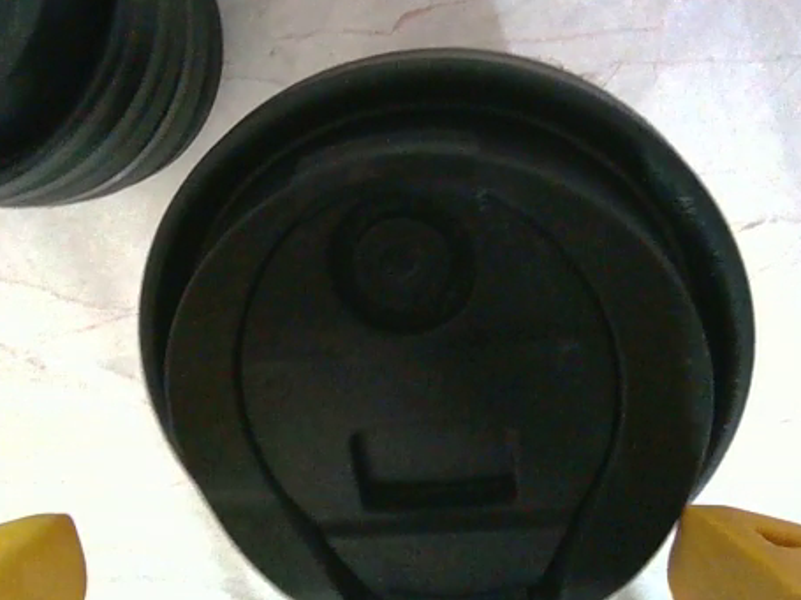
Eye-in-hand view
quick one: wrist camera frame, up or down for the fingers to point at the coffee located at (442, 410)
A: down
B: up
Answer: B
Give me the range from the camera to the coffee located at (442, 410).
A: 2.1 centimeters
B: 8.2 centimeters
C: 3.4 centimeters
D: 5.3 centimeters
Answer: B
